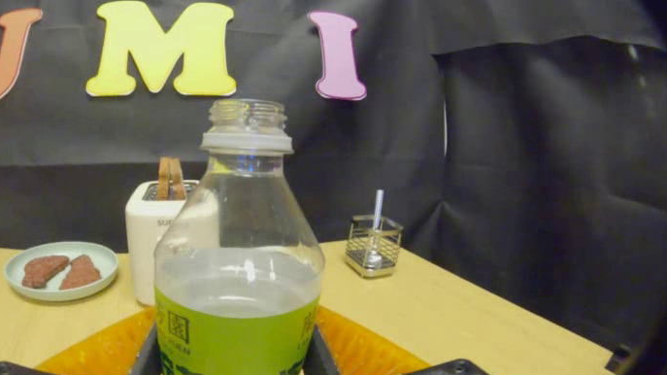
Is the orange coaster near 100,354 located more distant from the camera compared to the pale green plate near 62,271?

no

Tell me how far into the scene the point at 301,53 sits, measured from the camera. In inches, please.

about 29.0 in

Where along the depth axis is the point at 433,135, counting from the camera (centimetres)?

about 103.2 cm

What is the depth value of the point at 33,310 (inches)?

about 9.2 in

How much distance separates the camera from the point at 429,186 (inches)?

about 41.3 in

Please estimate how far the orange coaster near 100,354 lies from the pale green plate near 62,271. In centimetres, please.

about 44.1 cm

